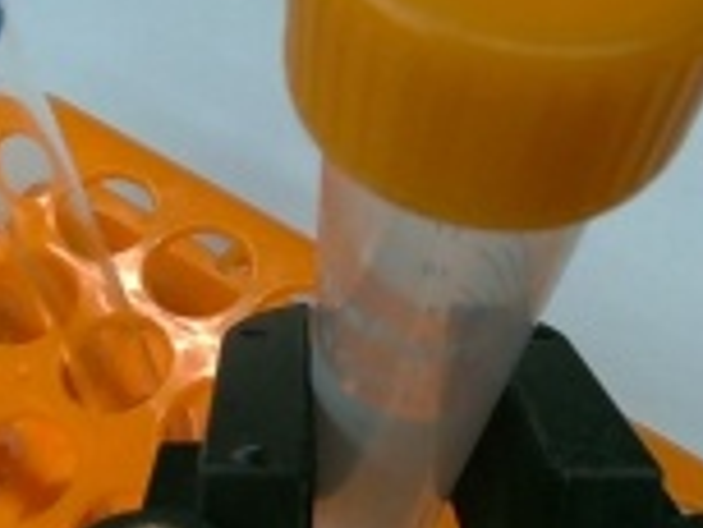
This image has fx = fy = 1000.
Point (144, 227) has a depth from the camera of 18.1 centimetres.
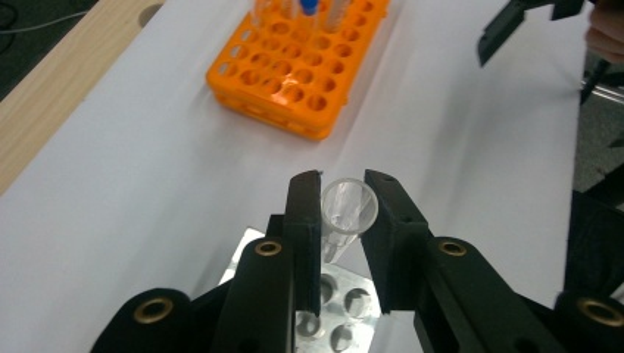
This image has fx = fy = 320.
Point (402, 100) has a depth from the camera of 34.8 centimetres.
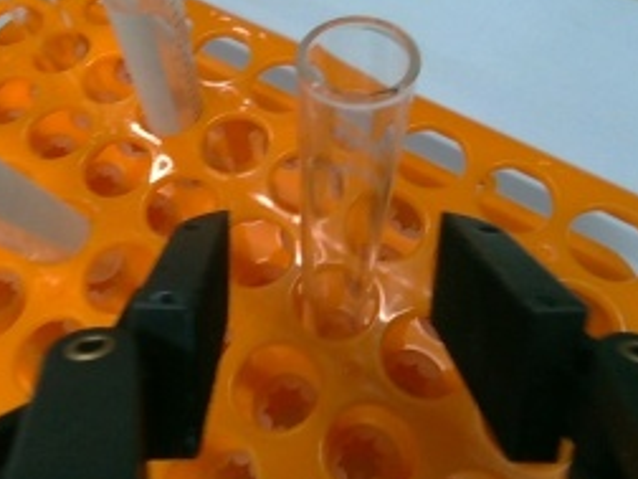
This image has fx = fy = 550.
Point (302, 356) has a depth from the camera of 11.8 centimetres.
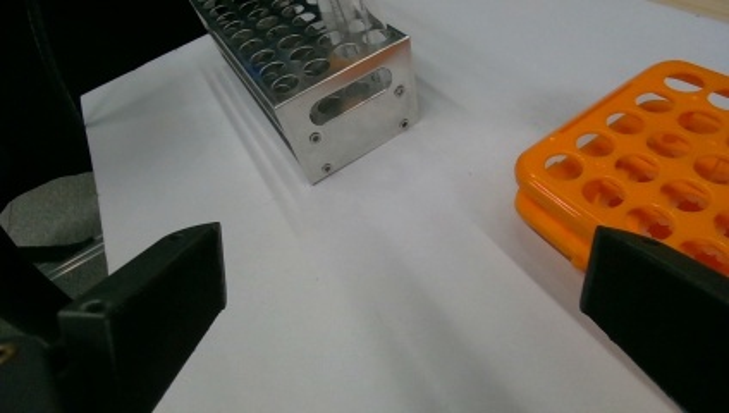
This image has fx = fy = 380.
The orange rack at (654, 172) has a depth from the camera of 17.6 centimetres.
